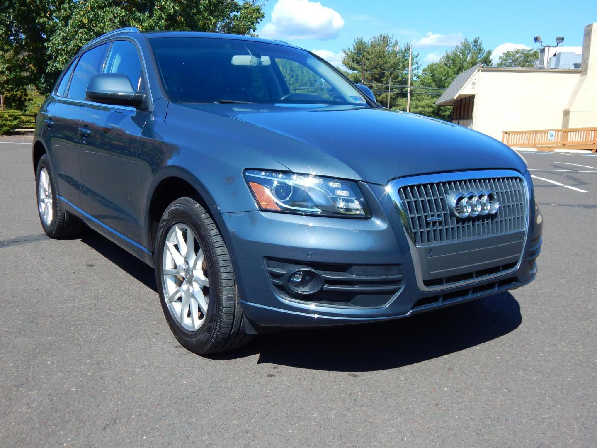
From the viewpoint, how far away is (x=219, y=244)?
9.44 feet

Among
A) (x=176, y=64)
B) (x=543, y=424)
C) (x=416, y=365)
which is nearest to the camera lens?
(x=543, y=424)

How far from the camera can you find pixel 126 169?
372cm

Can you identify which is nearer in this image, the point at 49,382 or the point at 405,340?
the point at 49,382

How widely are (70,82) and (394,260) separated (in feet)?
13.0

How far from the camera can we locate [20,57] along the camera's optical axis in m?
29.4

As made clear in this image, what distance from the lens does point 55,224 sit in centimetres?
559

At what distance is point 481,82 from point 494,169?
3982cm

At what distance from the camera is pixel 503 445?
7.85 ft

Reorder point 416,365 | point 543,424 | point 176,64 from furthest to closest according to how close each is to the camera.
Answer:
point 176,64, point 416,365, point 543,424

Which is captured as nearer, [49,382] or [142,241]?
[49,382]

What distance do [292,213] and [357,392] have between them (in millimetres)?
908

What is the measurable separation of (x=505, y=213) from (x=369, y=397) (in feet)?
3.77

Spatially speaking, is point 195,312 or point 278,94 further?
point 278,94

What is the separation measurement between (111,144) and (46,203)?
2261mm

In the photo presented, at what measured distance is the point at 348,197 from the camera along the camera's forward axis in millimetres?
2678

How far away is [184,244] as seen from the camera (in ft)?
10.5

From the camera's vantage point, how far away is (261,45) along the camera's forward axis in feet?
15.0

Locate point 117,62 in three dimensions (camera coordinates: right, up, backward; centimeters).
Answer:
(-133, 118, -443)

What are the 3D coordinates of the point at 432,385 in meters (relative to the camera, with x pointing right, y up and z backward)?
(0.64, -0.78, -2.90)

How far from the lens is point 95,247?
5.54m

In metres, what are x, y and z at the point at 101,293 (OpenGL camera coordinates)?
(-1.38, -0.49, -4.24)

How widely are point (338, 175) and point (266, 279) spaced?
0.57 m
